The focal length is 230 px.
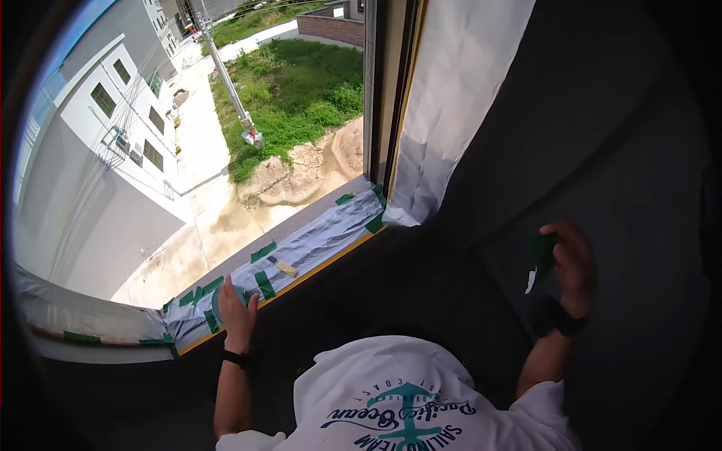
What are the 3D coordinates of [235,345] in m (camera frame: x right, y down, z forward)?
(-0.273, 0.255, 0.379)

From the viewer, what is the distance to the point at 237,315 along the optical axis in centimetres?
41.2

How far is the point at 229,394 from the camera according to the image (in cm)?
29.7

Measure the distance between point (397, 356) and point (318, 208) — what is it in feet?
1.739

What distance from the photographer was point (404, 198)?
586mm

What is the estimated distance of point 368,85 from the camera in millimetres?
433

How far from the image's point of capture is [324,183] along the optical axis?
7833 millimetres

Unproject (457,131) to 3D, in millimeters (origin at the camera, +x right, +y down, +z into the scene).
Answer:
(119, -120, 269)

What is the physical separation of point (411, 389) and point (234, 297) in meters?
0.399

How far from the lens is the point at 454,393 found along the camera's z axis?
0.272 m

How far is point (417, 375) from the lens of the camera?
1.012 ft

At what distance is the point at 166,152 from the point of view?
7759 mm

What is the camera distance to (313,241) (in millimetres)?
684

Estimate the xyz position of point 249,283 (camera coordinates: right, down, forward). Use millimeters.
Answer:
(-351, 178, 622)
